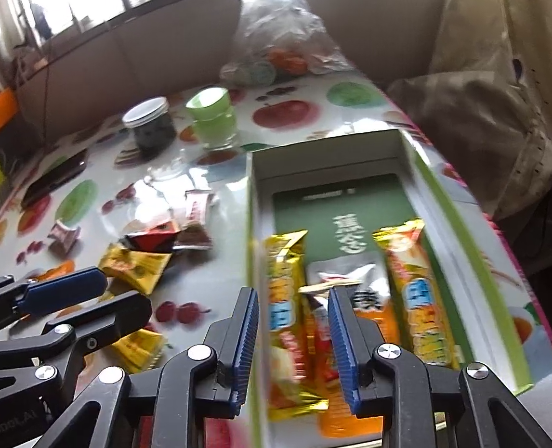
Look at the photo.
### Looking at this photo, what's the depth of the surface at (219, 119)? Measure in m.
Roughly 0.339 m.

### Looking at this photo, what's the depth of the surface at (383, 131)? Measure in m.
Roughly 0.256 m.

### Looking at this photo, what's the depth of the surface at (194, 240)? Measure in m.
Roughly 0.245 m.

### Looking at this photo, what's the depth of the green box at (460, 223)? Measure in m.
Roughly 0.174 m.

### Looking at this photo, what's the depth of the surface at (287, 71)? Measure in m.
Roughly 0.472 m.

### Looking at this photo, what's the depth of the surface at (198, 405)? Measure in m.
Roughly 0.065 m.

